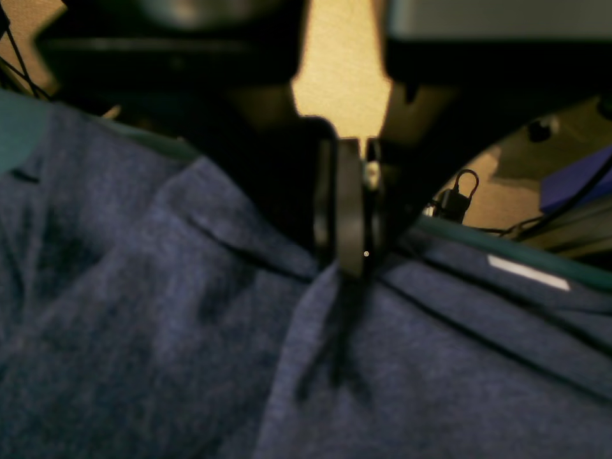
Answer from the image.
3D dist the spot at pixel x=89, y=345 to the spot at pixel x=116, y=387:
1.4cm.
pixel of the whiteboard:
No whiteboard in this image.
